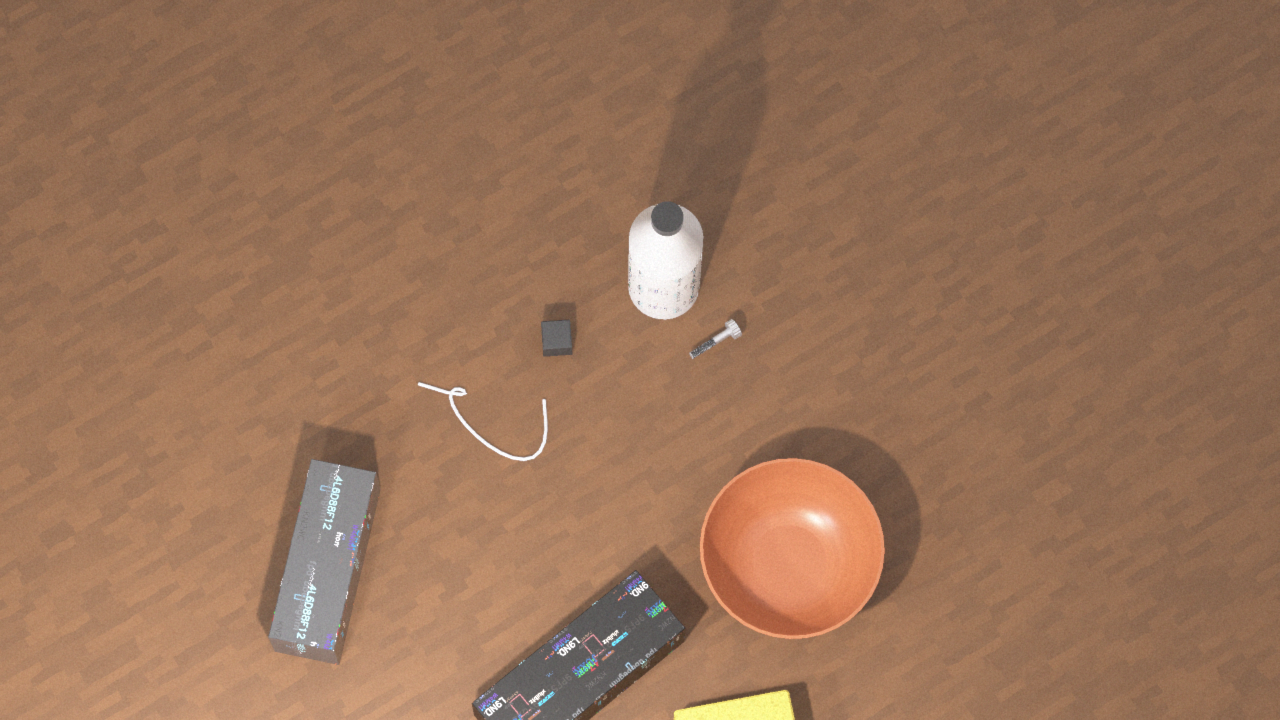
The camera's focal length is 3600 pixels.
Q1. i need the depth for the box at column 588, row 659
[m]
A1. 3.4 metres.

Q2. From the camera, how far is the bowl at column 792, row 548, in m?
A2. 3.5 metres.

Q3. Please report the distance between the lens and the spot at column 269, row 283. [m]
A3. 3.5 metres.

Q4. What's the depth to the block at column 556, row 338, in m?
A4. 3.5 metres.

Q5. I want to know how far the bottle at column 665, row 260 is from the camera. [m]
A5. 3.4 metres.

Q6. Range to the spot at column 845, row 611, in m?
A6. 3.4 metres.

